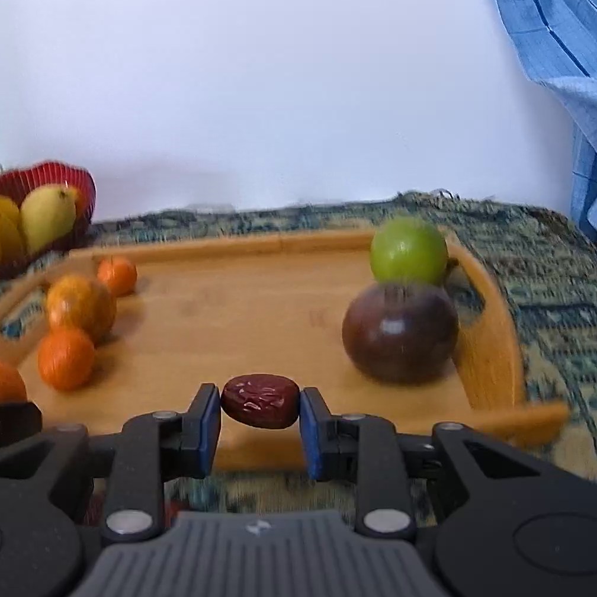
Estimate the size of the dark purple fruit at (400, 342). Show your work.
Real size ≈ 5.4 cm
Opposite edges: (400, 283), (400, 382)
Size in pixels = 382 - 283 = 99 px
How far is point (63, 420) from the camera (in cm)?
23.5
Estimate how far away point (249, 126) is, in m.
0.66
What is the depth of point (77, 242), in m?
0.54
